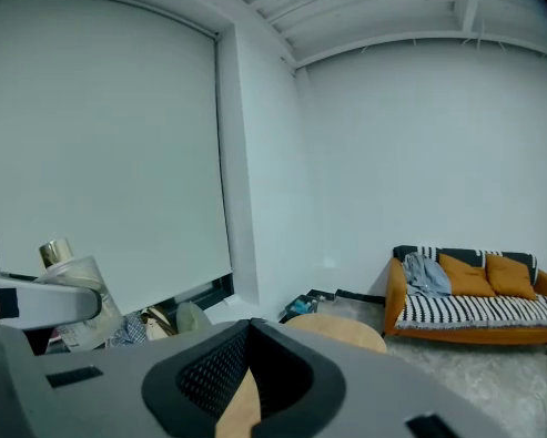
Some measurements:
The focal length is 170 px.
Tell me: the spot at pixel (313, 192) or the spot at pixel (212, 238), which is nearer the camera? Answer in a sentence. That would be the spot at pixel (212, 238).
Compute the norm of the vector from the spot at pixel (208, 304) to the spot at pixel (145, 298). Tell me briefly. Approximately 0.525 meters.
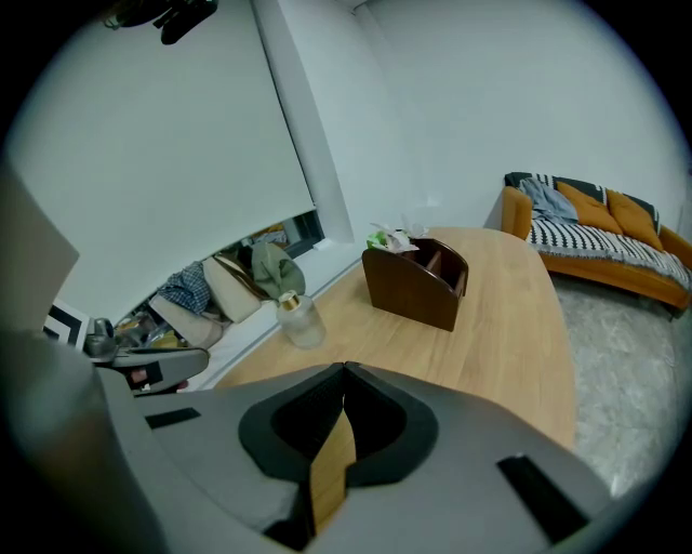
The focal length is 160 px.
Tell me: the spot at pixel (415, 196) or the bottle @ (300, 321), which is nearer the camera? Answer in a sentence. That would be the bottle @ (300, 321).
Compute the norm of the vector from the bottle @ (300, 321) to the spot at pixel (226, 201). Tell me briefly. Approximately 0.658 meters.
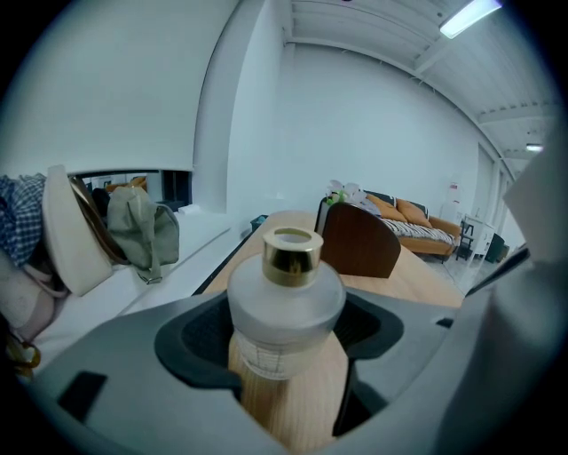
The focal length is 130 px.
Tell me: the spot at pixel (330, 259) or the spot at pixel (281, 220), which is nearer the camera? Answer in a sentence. That would be the spot at pixel (330, 259).
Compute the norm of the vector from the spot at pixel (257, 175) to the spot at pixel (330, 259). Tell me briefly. Approximately 1.069 meters.
